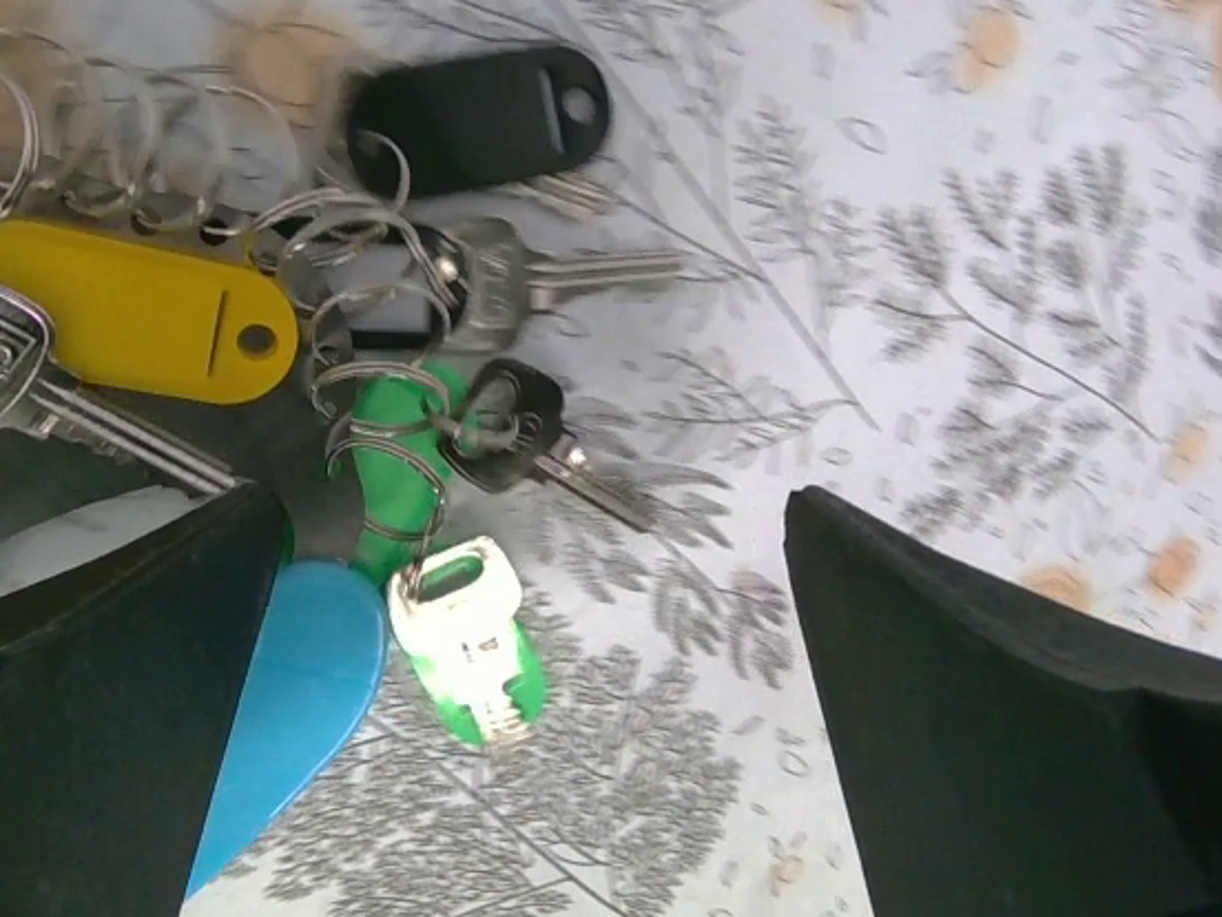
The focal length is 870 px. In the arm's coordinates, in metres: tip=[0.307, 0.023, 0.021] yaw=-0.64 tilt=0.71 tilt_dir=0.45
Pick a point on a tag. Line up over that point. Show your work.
Tag: pixel (477, 663)
Spot straight below the gripper: (502, 479)
Gap right in the image ≈ -0.007 m
Gap up in the image ≈ -0.036 m
Image right, in the arm's axes = (cos(yaw), sin(yaw)) = (cos(-0.64), sin(-0.64)) = (0.802, -0.597)
Image up, in the arm's axes = (-sin(yaw), cos(yaw)) = (0.597, 0.802)
Move = gap right · image right + gap up · image up = -0.007 · (0.802, -0.597) + (-0.036) · (0.597, 0.802) = (-0.027, -0.025) m
New position = tip + move = (0.307, 0.023) + (-0.027, -0.025) = (0.280, -0.002) m
Distance to move = √((-0.027)² + (-0.025)²) = 0.037 m
Lined up before the move (within 0.02 m)? 0.037 ≥ 0.02, so no
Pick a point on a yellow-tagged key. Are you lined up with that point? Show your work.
Yellow-tagged key: pixel (156, 320)
Spot straight below the gripper: (502, 479)
Gap right in the image ≈ -0.056 m
Gap up in the image ≈ 0.035 m
Image right, in the arm's axes = (cos(yaw), sin(yaw)) = (cos(-0.64), sin(-0.64)) = (0.802, -0.597)
Image up, in the arm's axes = (-sin(yaw), cos(yaw)) = (0.597, 0.802)
Move = gap right · image right + gap up · image up = -0.056 · (0.802, -0.597) + 0.035 · (0.597, 0.802) = (-0.024, 0.062) m
New position = tip + move = (0.307, 0.023) + (-0.024, 0.062) = (0.283, 0.085) m
Distance to move = √((-0.024)² + 0.062²) = 0.066 m
Lined up (within 0.02 m)? 0.066 ≥ 0.02, so no
